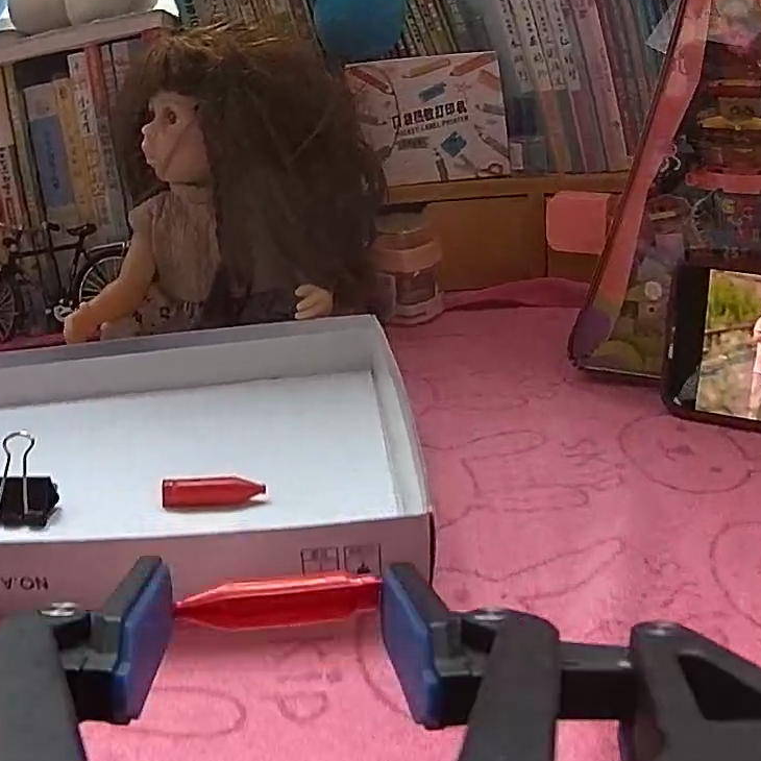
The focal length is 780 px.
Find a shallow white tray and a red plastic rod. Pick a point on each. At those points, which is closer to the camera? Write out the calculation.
Shallow white tray: pixel (303, 410), depth ≈ 41.7 cm
Red plastic rod: pixel (222, 490), depth ≈ 33.5 cm
Comparison: 33.5 < 41.7
Closer: red plastic rod
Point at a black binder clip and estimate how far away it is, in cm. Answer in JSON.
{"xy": [14, 499], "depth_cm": 33.6}
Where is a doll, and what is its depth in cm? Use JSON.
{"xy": [251, 166], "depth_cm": 45.5}
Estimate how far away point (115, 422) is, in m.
0.431
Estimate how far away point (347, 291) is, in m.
0.483
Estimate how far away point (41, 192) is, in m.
0.627
